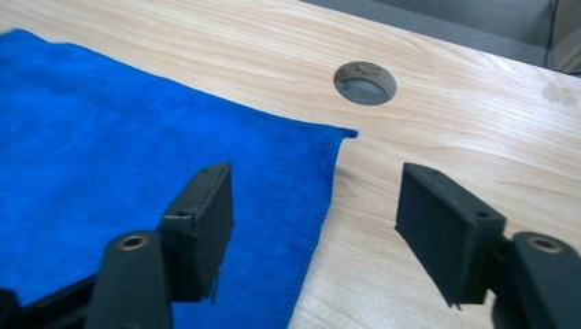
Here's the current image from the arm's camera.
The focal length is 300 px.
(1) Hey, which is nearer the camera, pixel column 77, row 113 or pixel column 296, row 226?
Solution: pixel column 296, row 226
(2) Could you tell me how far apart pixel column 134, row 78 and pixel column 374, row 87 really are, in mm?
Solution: about 184 millimetres
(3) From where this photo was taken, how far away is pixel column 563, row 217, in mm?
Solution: about 181 millimetres
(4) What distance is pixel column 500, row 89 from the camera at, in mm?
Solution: about 238 millimetres
